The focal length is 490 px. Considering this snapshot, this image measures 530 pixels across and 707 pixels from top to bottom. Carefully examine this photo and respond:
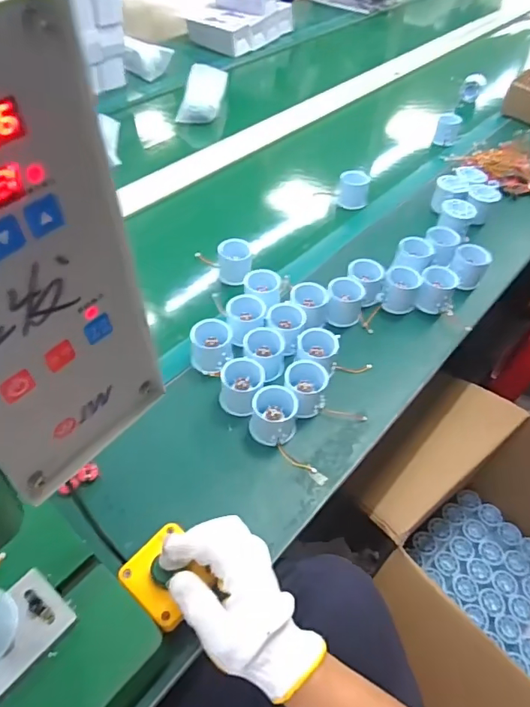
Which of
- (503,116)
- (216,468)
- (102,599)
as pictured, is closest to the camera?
(102,599)

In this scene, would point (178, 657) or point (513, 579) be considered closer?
point (178, 657)

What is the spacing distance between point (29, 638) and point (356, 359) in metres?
0.482

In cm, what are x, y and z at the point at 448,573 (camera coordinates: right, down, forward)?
(42.7, 51.1, 114.7)

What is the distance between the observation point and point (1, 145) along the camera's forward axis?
13.7cm

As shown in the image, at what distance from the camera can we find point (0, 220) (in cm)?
14.7

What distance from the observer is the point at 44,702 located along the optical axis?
1.212 feet

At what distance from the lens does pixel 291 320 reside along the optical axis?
0.680 meters

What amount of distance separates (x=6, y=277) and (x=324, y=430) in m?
0.498

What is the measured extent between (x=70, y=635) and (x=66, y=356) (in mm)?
315

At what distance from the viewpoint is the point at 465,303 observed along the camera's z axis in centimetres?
81.3

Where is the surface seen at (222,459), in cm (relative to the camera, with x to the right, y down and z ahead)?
(-5.0, 12.6, 58.6)

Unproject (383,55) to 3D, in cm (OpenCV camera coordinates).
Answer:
(53.1, -133.9, 221.0)

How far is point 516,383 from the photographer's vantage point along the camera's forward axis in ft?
4.569

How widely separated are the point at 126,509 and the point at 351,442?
273 millimetres

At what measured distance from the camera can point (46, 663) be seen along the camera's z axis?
1.261 ft

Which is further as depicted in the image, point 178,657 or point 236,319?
point 236,319

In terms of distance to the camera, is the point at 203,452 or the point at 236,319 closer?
the point at 203,452

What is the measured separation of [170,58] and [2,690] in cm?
145.4

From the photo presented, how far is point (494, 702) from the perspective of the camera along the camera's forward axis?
2.358 ft

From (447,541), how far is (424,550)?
6.3 cm

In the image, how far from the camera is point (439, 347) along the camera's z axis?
70.7 cm

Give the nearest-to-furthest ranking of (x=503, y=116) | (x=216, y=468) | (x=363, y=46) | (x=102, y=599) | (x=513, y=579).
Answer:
1. (x=102, y=599)
2. (x=216, y=468)
3. (x=513, y=579)
4. (x=503, y=116)
5. (x=363, y=46)
